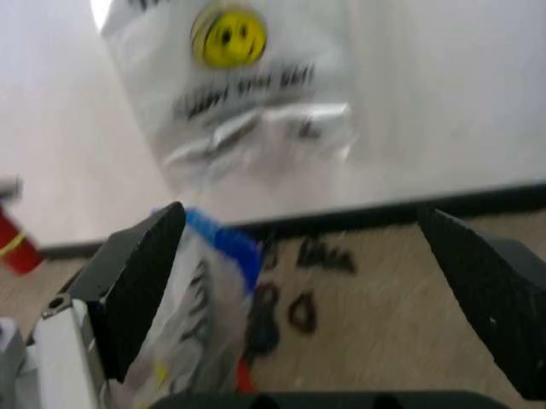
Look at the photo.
Between the point at [488, 212] and the point at [261, 43], the one that comes first in depth is the point at [261, 43].
The real-world distance between the point at [105, 113] and the point at [488, 212] is approximately 75.5 centimetres.
The image puts the point at [396, 17] at a depth of 38.1 centimetres.
The image puts the point at [431, 365] at a depth of 42.7 centimetres.
The point at [105, 113] appears at a camera distance of 54.0 centimetres.
The point at [372, 149] appears at a camera distance of 49.6 centimetres.
